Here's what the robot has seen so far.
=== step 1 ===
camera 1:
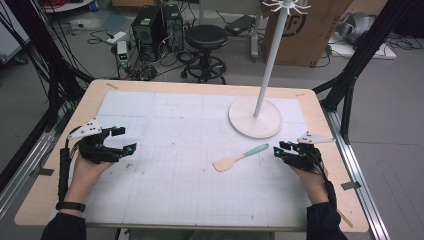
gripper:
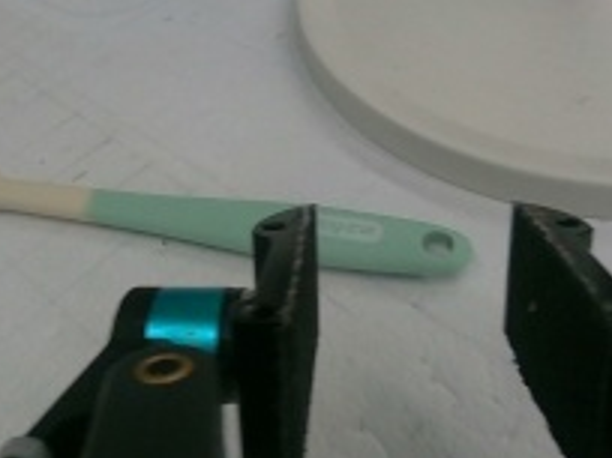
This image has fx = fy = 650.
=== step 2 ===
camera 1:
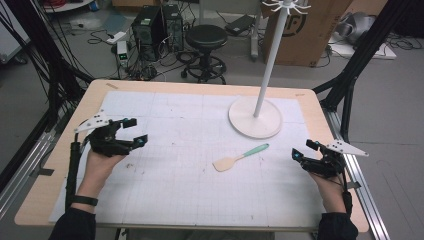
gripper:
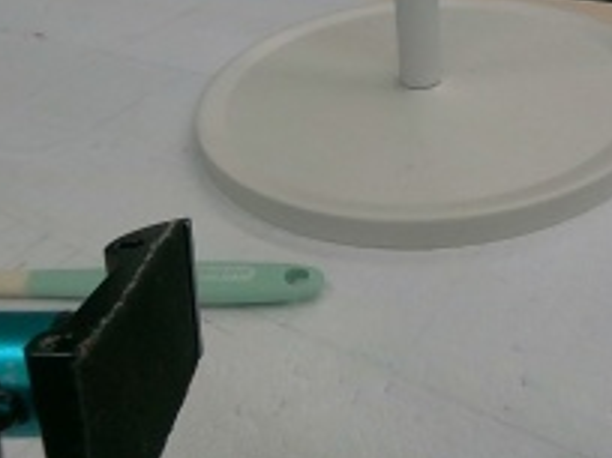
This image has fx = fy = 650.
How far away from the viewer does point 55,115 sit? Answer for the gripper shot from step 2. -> Roughly 13.6 inches.
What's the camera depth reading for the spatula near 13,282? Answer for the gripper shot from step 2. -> Roughly 9.3 inches.
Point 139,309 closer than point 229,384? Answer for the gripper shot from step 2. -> Yes.
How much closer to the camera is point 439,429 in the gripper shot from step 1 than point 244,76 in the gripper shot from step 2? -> 7.6 inches.
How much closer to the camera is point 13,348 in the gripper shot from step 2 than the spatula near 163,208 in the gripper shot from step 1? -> 4.0 inches.
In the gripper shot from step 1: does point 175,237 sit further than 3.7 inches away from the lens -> Yes.
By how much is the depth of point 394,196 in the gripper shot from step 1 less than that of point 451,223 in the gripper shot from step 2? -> 1.5 inches.
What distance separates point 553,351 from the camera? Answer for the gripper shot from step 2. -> Roughly 7.2 inches.
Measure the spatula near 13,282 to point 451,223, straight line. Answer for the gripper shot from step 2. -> Roughly 6.1 inches.
